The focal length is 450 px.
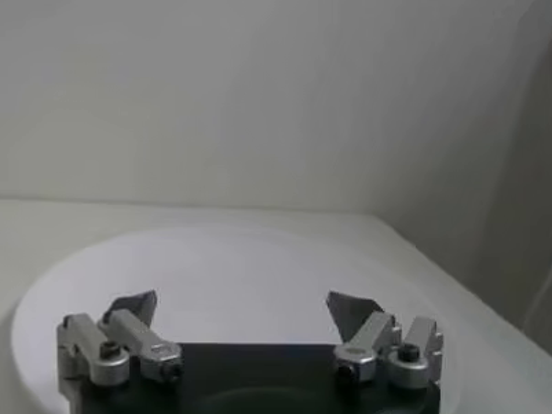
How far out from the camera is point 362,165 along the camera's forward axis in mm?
669

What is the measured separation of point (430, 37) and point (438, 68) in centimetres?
4.3

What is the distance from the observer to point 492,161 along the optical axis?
2.342 ft

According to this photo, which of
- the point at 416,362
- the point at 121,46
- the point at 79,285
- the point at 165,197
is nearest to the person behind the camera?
the point at 416,362

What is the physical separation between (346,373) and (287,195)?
0.51 m

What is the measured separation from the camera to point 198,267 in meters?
0.44

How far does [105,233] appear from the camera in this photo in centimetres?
50.6

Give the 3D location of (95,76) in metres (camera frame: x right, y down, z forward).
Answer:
(-0.231, -0.167, 0.547)

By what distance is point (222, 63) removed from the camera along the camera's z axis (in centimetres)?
57.7

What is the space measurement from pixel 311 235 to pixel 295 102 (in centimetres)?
18.2

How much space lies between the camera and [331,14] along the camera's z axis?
0.59 metres

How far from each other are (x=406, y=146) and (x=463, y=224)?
0.548 feet

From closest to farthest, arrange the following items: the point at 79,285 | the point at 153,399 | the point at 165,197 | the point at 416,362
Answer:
the point at 153,399, the point at 416,362, the point at 79,285, the point at 165,197

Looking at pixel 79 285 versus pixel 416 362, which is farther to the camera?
pixel 79 285

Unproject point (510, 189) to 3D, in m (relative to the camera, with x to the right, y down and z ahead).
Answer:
(0.355, -0.028, 0.736)

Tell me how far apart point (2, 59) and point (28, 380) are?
17.56 inches

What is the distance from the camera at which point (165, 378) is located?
0.458ft

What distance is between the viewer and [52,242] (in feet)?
1.52

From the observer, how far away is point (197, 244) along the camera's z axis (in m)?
0.46

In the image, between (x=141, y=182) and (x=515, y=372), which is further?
(x=141, y=182)

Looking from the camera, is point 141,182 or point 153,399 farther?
point 141,182

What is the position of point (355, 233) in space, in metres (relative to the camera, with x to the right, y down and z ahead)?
(0.102, 0.034, 0.612)

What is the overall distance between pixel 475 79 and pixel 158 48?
44.2cm
